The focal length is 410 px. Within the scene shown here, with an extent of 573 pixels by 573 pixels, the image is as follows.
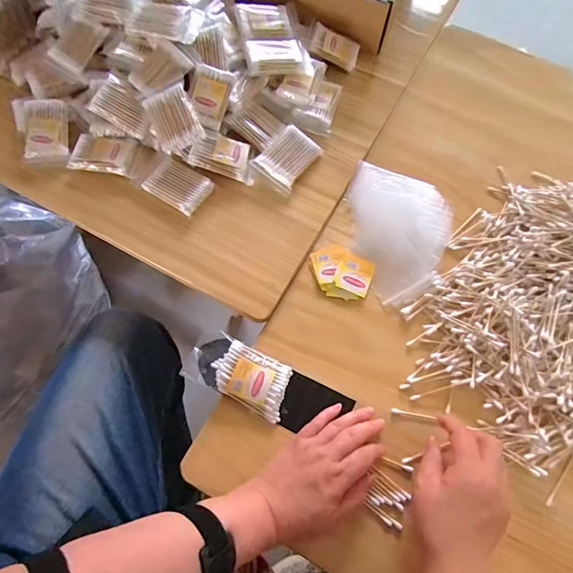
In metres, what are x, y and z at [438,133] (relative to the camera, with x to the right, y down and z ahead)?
(0.225, -0.225, 0.605)

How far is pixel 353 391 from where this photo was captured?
1.521 feet

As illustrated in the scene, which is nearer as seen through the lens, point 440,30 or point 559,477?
point 559,477

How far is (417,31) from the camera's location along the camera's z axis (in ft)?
2.162

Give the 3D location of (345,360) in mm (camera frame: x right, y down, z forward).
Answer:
(68, 86, 476)

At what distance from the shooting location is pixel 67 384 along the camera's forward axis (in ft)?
1.583

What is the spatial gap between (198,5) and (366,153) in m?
0.303

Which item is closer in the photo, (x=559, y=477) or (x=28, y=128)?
(x=559, y=477)

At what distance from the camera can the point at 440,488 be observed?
357mm

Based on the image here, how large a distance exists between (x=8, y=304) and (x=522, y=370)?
0.866 m

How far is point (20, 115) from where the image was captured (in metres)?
0.551

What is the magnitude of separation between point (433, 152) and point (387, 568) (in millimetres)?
520

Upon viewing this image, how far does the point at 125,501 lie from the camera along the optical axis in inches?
16.66

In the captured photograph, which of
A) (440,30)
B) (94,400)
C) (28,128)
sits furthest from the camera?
(440,30)

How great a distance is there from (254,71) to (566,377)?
1.745 feet

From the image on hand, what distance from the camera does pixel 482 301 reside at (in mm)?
481

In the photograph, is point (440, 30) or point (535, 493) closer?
point (535, 493)

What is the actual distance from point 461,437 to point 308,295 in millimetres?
220

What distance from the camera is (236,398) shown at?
0.444 metres

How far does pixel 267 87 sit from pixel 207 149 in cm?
14.0

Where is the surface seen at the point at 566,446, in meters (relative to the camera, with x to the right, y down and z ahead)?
(0.297, 0.170, 0.436)

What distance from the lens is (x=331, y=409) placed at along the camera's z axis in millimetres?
445

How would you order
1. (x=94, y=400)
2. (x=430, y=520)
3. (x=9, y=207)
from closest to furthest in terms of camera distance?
1. (x=430, y=520)
2. (x=94, y=400)
3. (x=9, y=207)
